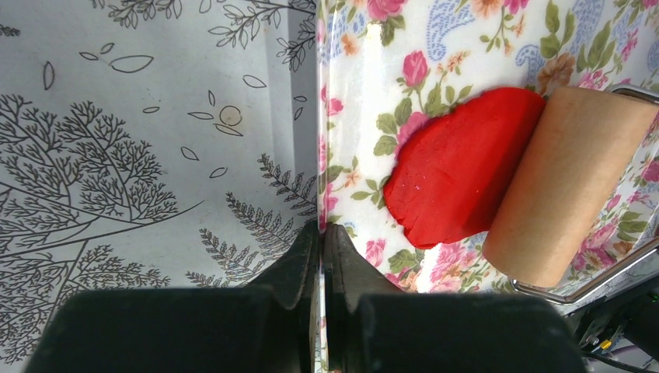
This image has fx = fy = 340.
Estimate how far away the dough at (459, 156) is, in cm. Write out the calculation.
Actual size ≈ 8.7 cm
Edges: (417, 248), (490, 90)
Size in the image = √((490 − 417)² + (248 − 90)²) = 174 px
Depth = focal length × actual size / size in the image = 340 × 8.7 / 174 = 17.0 cm
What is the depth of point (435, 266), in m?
0.201
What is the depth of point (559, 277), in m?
0.175
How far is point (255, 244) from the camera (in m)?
0.144
